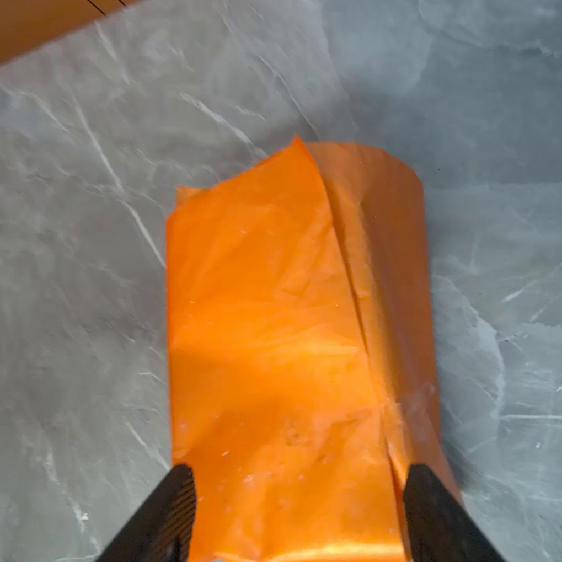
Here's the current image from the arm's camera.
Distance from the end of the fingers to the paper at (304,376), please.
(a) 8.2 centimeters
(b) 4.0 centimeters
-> (a)
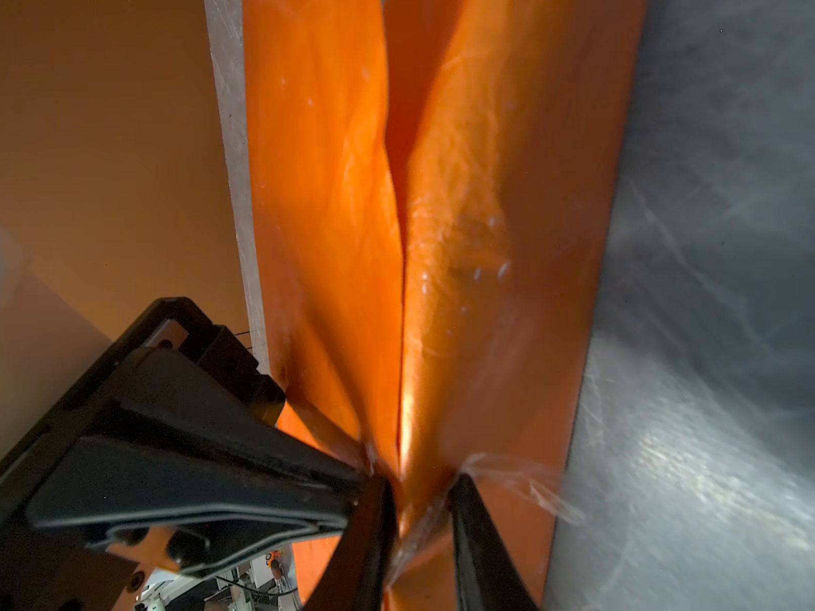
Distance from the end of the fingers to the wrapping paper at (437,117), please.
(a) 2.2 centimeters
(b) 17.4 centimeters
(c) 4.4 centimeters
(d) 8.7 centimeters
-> (d)
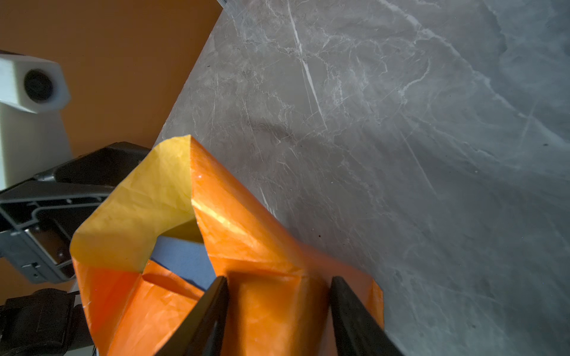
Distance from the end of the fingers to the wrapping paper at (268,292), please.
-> 1.9 centimeters
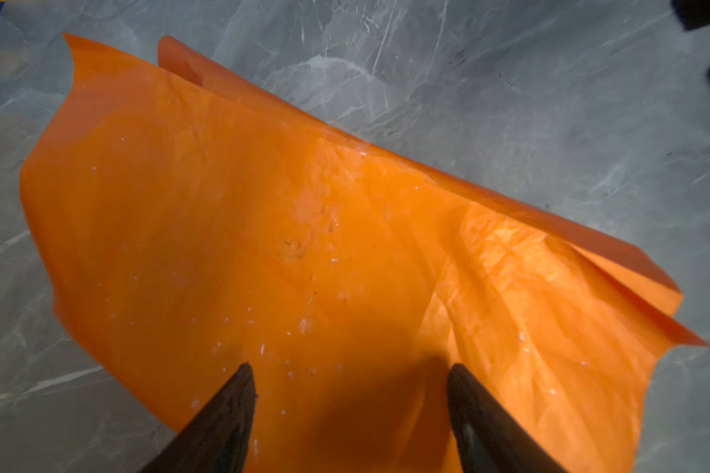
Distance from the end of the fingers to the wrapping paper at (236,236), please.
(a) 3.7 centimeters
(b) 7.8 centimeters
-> (b)
